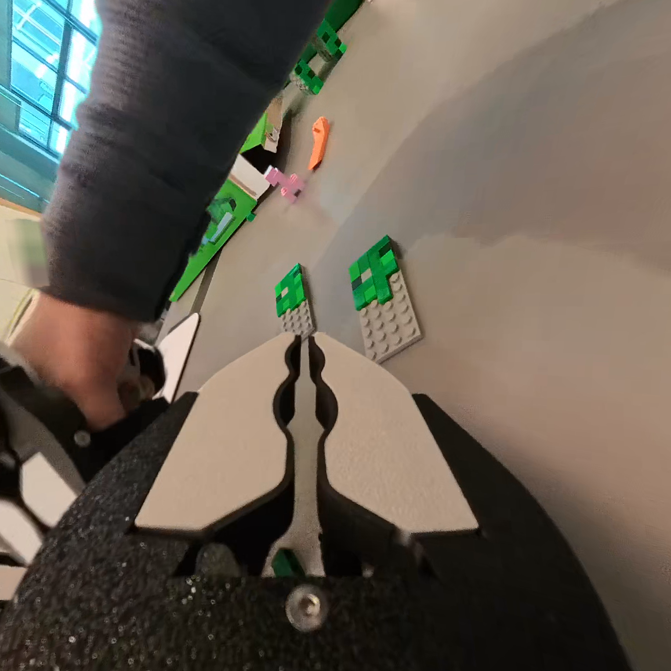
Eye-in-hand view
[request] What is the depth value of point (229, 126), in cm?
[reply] Around 17.9 centimetres.
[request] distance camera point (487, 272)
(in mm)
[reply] Around 167 millimetres.
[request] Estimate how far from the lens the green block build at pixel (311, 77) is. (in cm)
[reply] Around 49.6 centimetres.
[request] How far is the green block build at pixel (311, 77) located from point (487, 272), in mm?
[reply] Around 464 millimetres.
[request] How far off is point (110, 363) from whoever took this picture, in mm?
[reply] Around 168 millimetres.
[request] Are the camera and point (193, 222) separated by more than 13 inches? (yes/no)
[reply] No.
